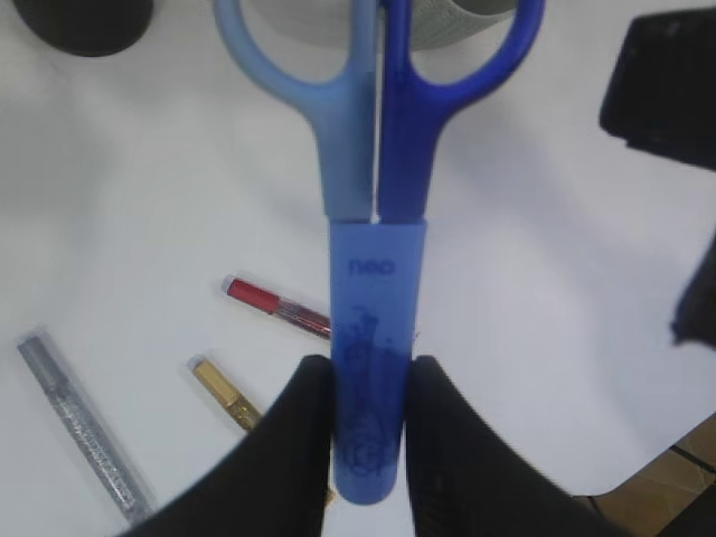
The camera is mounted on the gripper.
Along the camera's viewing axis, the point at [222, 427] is 36.3 cm out.
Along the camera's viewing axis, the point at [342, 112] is 9.2 cm out.
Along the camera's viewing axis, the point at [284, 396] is 9.8 cm out.
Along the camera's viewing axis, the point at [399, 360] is 10.8 cm out.
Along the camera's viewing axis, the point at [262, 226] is 37.6 cm out.
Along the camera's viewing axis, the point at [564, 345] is 45.0 cm out.
